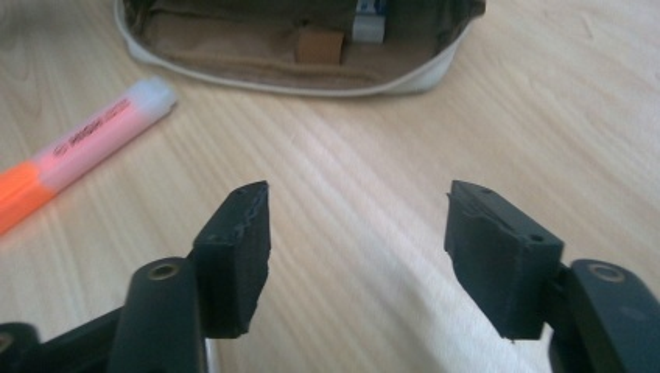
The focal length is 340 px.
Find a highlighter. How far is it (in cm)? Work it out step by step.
Pixel: (33, 182)
Edges: (66, 133), (91, 169)
Size in pixels = sqrt((91 - 66)^2 + (169 - 133)^2) = 44 px
Physical size: about 2.3 cm
Depth = focal length * physical size / size in pixels = 340 * 2.3 / 44 = 17.8 cm
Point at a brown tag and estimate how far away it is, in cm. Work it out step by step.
Pixel: (319, 42)
Edges: (298, 46), (341, 48)
Size in pixels = sqrt((341 - 298)^2 + (48 - 46)^2) = 43 px
Physical size: about 2.5 cm
Depth = focal length * physical size / size in pixels = 340 * 2.5 / 43 = 19.8 cm
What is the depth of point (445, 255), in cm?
14.6
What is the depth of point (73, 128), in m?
0.185
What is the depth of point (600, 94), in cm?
17.5
